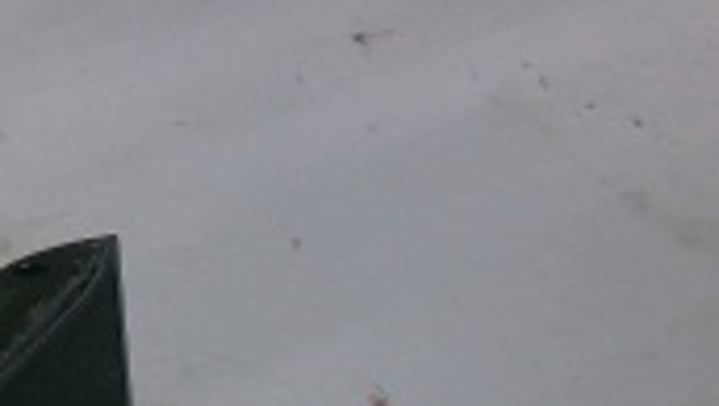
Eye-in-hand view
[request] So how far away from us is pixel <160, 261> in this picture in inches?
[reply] Around 8.8 in.
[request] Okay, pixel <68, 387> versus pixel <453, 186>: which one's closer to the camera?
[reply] Pixel <68, 387>.
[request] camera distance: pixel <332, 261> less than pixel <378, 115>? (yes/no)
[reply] Yes.
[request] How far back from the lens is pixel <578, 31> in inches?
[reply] Around 11.8 in.
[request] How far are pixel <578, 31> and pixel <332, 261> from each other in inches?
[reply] Around 5.1 in.
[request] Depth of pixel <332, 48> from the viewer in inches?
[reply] Around 11.5 in.
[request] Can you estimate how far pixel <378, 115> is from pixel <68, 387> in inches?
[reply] Around 7.5 in.
